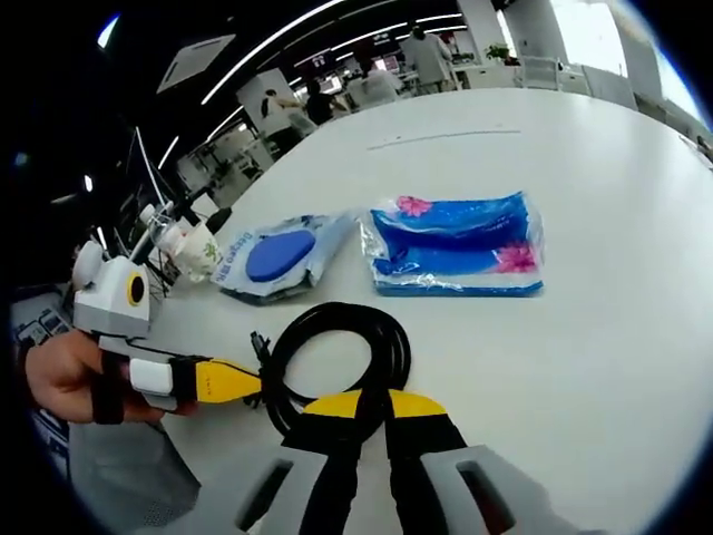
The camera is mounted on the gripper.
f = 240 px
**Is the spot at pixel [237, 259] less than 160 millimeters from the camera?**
nope

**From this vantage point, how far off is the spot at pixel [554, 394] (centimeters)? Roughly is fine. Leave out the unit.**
9

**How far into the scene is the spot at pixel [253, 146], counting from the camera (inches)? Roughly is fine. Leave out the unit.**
125

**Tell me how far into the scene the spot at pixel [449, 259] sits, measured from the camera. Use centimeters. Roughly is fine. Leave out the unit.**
17

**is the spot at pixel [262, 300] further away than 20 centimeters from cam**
yep

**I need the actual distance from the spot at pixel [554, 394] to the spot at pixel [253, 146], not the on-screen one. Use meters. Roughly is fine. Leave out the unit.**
4.37

